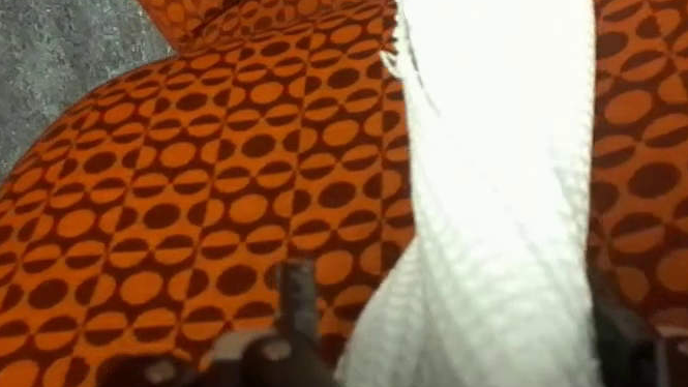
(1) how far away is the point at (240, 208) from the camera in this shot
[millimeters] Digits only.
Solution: 249
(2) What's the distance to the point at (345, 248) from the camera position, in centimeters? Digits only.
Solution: 22.7
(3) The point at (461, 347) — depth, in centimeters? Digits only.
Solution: 15.3
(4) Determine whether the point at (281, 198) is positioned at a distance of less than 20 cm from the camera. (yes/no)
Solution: no
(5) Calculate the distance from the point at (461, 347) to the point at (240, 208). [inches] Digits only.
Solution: 4.5
